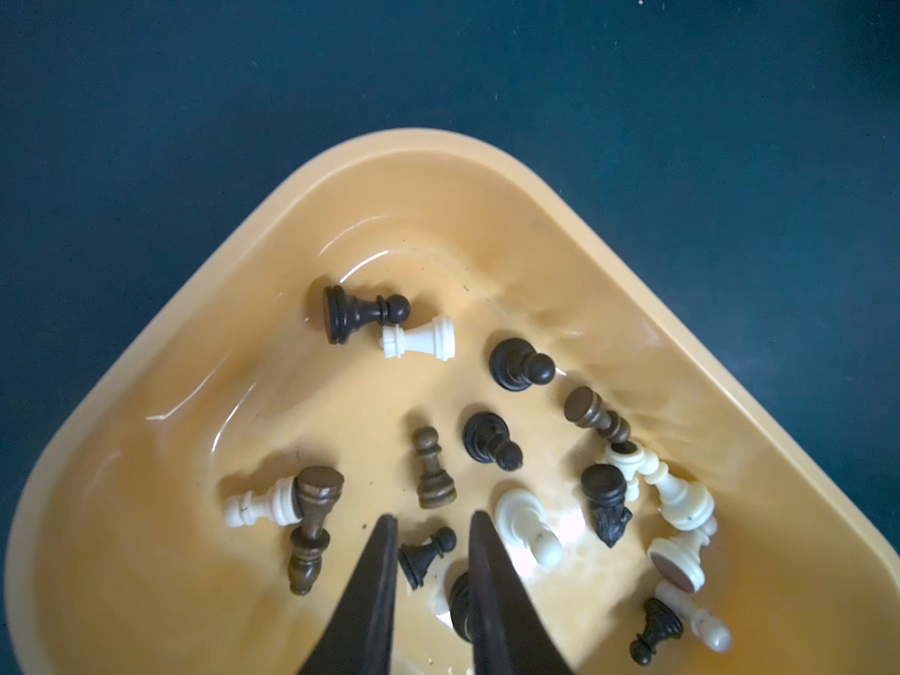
Question: If the hand keeps moving straight where it points, how far until the fingertips are level with the box at (423, 140)?
Answer: 4.3 cm

Question: tcp to the black pawn at (426, 555) along the approach axis, how far
Answer: 3.3 cm

Question: Gripper aimed at the box at (423, 140), within 4 cm? (Y/N)
Answer: N

